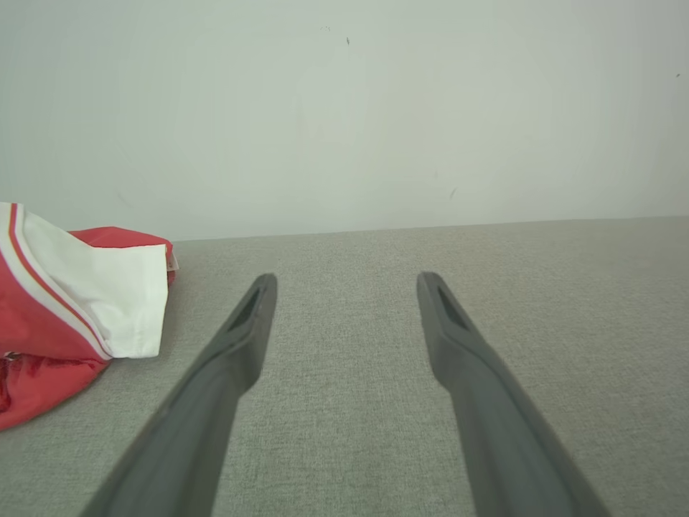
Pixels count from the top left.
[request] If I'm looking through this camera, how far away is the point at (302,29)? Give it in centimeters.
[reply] about 54.4 cm
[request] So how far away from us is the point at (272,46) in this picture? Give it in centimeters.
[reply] about 55.1 cm
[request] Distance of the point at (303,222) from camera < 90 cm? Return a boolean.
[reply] true
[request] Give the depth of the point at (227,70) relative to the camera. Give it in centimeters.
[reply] about 56.0 cm
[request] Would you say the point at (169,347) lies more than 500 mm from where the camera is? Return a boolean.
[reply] false
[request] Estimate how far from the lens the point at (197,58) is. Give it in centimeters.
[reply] about 55.0 cm
